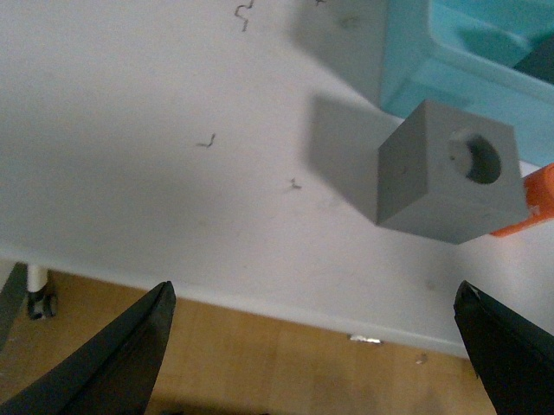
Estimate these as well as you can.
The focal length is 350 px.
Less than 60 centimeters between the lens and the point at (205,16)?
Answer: Yep
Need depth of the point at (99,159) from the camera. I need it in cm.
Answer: Roughly 28.8 centimeters
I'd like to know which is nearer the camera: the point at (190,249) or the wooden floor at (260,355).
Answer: The point at (190,249)
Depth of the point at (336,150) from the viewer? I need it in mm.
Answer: Roughly 345 millimeters
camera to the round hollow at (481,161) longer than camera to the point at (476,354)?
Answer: Yep
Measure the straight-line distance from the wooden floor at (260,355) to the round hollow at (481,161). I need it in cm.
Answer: Roughly 88.2 centimeters
